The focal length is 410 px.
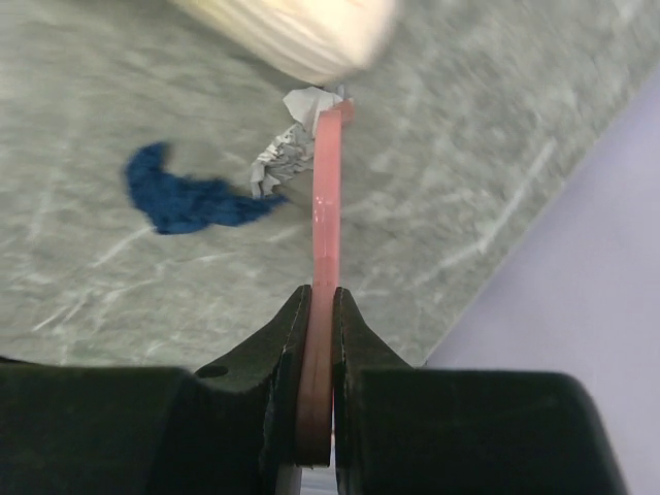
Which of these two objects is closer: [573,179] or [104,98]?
[104,98]

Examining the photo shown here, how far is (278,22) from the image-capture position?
0.500 ft

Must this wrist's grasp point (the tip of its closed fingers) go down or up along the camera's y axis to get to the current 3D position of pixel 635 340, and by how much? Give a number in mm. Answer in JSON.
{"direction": "down", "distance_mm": 52}

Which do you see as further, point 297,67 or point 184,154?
point 184,154

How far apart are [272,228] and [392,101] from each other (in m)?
0.11

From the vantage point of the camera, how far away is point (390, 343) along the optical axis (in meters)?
0.35

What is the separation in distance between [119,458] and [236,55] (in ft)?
0.72

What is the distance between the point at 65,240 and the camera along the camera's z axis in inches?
8.83

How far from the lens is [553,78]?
0.931 feet

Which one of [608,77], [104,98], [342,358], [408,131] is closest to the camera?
[342,358]

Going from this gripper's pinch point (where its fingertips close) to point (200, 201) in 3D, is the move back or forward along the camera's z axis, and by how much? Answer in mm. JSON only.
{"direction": "forward", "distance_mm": 77}

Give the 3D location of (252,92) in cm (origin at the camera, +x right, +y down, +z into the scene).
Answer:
(-4.7, -8.4, 22.3)

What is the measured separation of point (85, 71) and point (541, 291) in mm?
371

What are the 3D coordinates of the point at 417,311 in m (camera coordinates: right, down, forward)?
(0.067, 0.056, 0.342)

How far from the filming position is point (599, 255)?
1.109ft

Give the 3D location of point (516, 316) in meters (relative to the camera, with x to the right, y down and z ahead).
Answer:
(0.165, 0.065, 0.373)

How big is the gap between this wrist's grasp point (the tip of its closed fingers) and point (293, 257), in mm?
131

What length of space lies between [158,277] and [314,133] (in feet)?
0.43

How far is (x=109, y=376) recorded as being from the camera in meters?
0.03

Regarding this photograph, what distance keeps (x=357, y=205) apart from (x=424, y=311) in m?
0.12

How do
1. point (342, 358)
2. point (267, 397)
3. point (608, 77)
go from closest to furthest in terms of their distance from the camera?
point (267, 397), point (342, 358), point (608, 77)

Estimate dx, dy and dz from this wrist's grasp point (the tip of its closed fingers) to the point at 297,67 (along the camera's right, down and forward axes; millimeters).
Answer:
(-12, -96, 28)

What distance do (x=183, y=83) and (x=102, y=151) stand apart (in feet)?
0.18

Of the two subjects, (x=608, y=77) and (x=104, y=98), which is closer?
(x=104, y=98)

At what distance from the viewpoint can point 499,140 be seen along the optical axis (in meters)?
0.29

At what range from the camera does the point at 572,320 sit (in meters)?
0.34

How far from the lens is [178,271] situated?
25.5cm
